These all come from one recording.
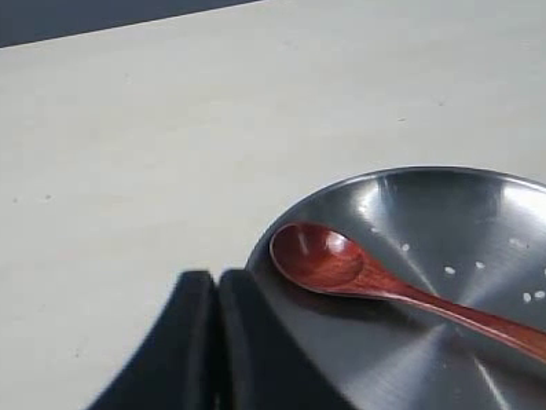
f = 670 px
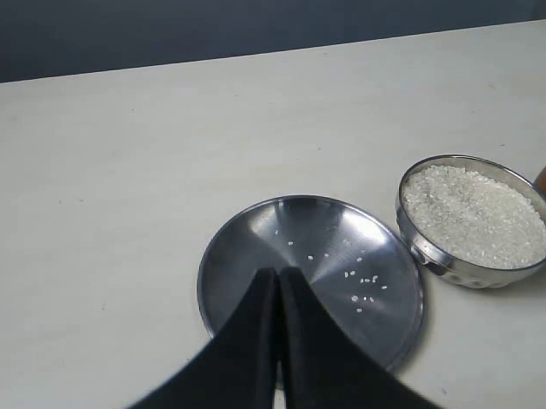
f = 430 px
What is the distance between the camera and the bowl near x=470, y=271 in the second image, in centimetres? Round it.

36 cm

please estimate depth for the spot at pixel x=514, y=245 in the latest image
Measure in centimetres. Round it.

38 cm

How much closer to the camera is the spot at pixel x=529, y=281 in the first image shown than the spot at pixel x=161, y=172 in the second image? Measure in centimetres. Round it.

14 cm

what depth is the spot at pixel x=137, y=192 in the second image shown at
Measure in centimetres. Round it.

48 cm

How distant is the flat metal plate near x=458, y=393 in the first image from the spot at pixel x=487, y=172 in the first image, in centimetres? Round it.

14 cm

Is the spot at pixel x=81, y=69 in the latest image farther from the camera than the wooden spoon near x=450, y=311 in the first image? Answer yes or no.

yes

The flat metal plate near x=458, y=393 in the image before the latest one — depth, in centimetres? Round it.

31 cm

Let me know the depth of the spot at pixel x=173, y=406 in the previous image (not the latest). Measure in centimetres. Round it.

8 cm

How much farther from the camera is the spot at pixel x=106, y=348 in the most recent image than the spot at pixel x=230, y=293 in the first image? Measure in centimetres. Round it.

26 cm

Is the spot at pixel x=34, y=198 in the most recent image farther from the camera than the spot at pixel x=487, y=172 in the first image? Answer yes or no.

yes

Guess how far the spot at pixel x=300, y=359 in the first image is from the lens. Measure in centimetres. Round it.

9 cm

